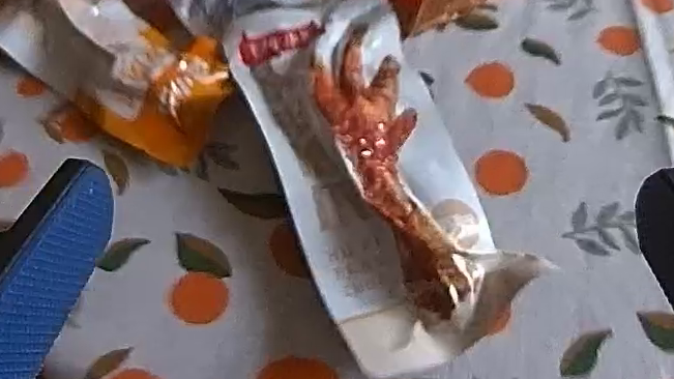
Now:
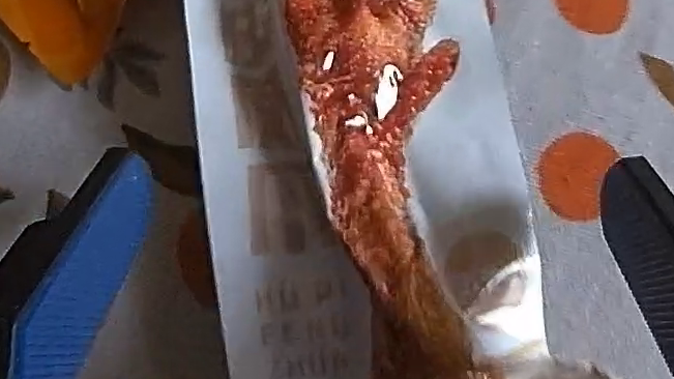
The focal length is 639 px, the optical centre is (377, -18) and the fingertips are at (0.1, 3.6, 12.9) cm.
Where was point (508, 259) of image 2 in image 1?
[467, 214]
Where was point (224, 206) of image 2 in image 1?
[302, 212]
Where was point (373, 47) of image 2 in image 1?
[368, 115]
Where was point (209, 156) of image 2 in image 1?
[288, 184]
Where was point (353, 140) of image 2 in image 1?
[368, 161]
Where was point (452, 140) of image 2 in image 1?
[422, 161]
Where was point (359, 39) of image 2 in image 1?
[360, 112]
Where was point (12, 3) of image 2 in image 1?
[124, 127]
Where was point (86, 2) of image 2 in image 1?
[182, 120]
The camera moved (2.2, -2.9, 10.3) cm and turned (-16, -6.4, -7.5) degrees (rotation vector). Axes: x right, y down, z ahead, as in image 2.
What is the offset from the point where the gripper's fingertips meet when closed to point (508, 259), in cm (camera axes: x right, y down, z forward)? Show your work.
Match in image 1: (467, 214)
Lens distortion: large, but it has little effect on this depth
Without the rotation = (467, 214) rotated by (16, 6.4, 7.5) degrees = (515, 43)
Parallax in y = 43 - 259 = -216 px
Pixels from centre = 43 - (-18) = 61 px
Depth = (focal length · move down - pixels from centre · move ahead) / parallax = (639 · (-2.9) - 61 · 10.3) / (-216) = (-1853.1 - 628.3) / (-216) = -2481.4 / (-216) = 11.5 cm
Right of the camera ≈ 2.6 cm
Down from the camera ≈ 5.4 cm
From the fingertips = (right, down, depth) - fingertips = (2.6, 5.4, 11.5) - (0.1, 3.6, 12.9) = (2.5, 1.8, -1.4) cm
Between the fingers? maybe
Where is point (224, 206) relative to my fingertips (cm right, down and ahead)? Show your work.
Match in image 1: (302, 212)
Lens distortion: large, but it has little effect on this depth
Without the rotation = (302, 212) rotated by (16, 6.4, 7.5) degrees = (360, 17)
Parallax in y = 17 - 206 = -189 px
Pixels from centre = 17 - (-18) = 35 px
Depth = (focal length · move down - pixels from centre · move ahead) / parallax = (639 · (-2.9) - 35 · 10.3) / (-189) = (-1853.1 - 360.5) / (-189) = -2213.6 / (-189) = 11.7 cm
Right of the camera ≈ -3.0 cm
Down from the camera ≈ 4.4 cm
From the fingertips = (right, down, depth) - fingertips = (-3.0, 4.4, 11.7) - (0.1, 3.6, 12.9) = (-3.1, 0.8, -1.2) cm
Between the fingers? maybe
